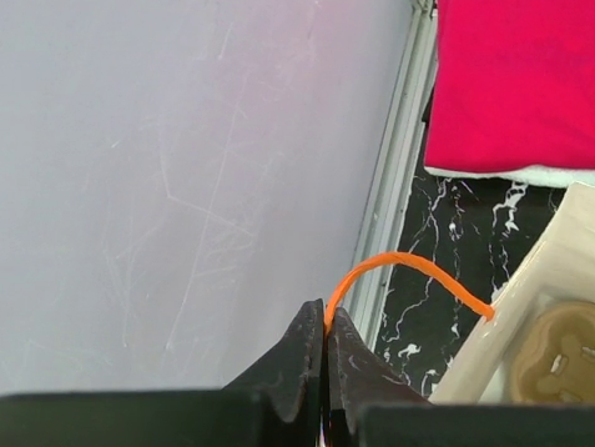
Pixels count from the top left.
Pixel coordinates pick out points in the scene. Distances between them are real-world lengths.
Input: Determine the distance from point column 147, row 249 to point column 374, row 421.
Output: approx. 0.302 metres
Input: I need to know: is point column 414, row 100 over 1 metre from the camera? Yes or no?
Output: no
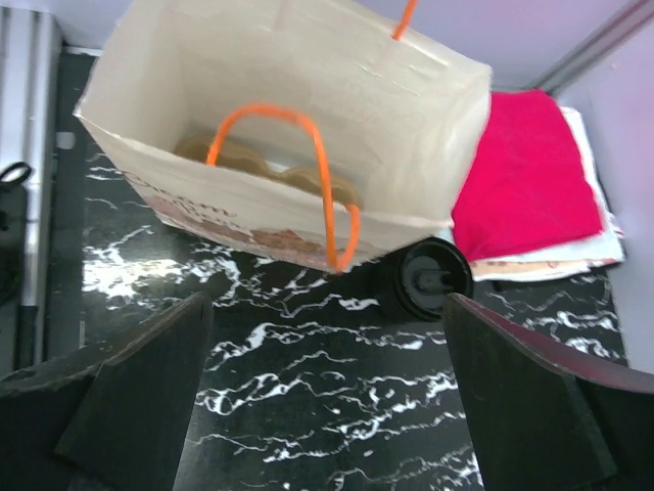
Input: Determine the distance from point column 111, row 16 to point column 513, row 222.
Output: approx. 0.550 metres
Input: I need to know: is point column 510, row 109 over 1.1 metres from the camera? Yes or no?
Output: no
